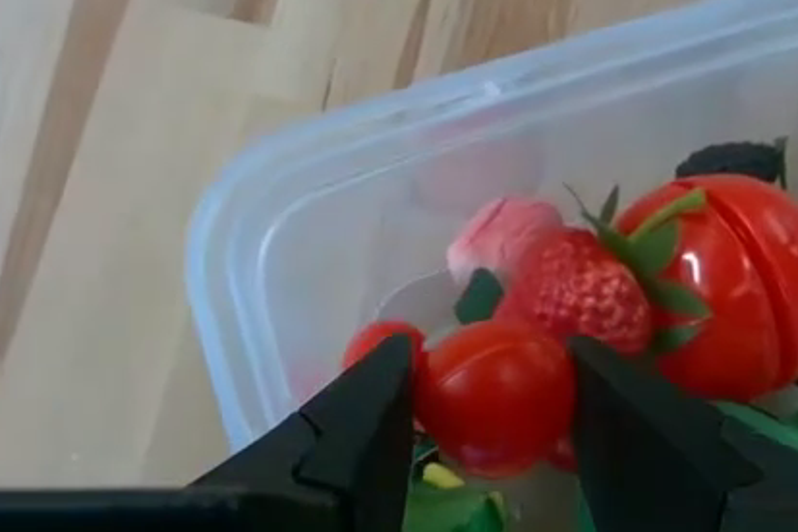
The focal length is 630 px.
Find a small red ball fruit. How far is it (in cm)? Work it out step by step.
Pixel: (478, 411)
Endpoints: (495, 320), (495, 476)
Size in the image = 476 - 320 = 156 px
Real size ≈ 2.4 cm
Distance = focal length · real size / size in the image = 630 · 2.4 / 156 = 9.7 cm
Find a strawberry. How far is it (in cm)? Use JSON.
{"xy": [580, 287], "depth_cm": 12.5}
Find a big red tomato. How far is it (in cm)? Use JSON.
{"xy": [744, 281], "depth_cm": 12.8}
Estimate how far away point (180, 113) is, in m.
0.18
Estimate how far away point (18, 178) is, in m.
0.18
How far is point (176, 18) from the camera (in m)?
0.19
